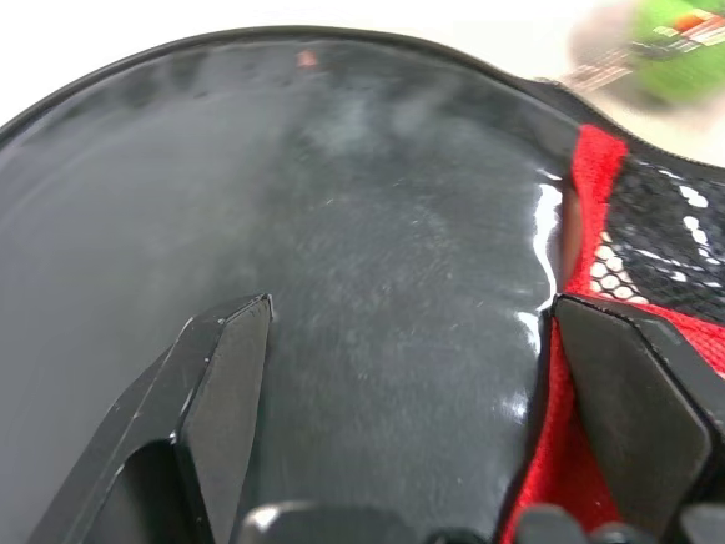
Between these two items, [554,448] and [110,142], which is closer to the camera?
[554,448]

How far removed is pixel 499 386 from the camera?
101 millimetres

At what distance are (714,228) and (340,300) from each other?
0.087 metres

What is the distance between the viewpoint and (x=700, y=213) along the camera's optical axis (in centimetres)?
11.1

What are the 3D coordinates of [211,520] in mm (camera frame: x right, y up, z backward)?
(-21, -34, -67)

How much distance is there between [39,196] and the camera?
0.132 m

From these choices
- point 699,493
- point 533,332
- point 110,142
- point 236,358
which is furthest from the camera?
point 110,142

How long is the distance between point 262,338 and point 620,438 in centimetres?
6.8

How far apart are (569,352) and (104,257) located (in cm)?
11.1

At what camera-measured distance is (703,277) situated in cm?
10.6

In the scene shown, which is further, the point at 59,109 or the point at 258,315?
the point at 59,109

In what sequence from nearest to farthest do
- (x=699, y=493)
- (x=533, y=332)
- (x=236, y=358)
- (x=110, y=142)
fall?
1. (x=699, y=493)
2. (x=236, y=358)
3. (x=533, y=332)
4. (x=110, y=142)

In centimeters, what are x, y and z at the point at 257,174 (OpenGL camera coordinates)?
(-2.9, 2.7, -13.4)

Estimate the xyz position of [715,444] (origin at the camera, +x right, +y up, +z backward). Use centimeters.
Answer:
(4.3, -2.1, -5.9)

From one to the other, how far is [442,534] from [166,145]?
0.406 ft

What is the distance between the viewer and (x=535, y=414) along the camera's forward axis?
9.8cm

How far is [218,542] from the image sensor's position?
69mm

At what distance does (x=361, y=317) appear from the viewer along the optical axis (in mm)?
112

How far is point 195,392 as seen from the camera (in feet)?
0.216

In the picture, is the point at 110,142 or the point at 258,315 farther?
the point at 110,142

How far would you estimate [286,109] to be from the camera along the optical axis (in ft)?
0.476

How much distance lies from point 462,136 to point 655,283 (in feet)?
0.205
